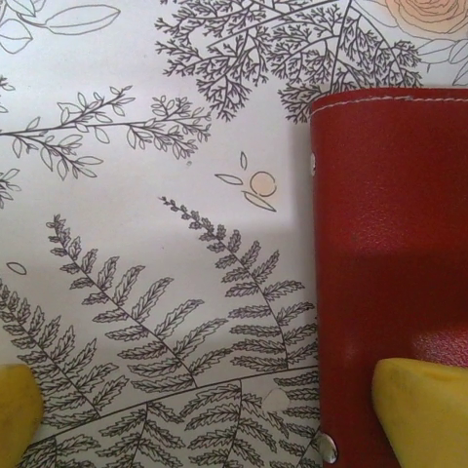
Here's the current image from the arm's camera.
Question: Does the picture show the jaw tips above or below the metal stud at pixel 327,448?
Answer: Above.

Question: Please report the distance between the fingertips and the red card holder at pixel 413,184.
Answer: 69 millimetres.

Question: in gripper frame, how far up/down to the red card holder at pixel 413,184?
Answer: 42 millimetres up.

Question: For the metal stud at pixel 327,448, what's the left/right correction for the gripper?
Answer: 28 millimetres to the right.

